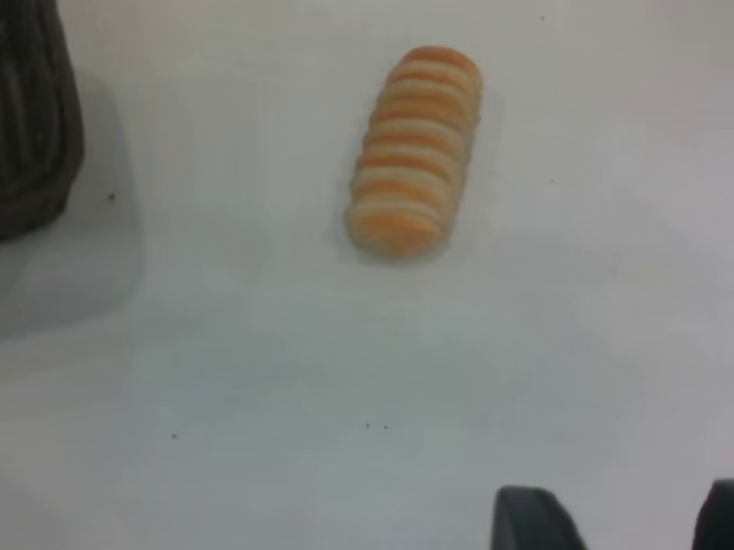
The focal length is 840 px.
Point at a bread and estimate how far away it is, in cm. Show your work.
Position in the image: (409, 180)
Endpoints: (389, 256), (444, 49)
Size in the image = sqrt((444 - 389)^2 + (256 - 49)^2) = 214 px
Actual size: about 13.2 cm
Distance from the camera = focal length * actual size / size in the image = 840 * 13.2 / 214 = 51.8 cm
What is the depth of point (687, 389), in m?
0.448
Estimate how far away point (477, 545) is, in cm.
42.1
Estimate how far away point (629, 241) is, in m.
0.491
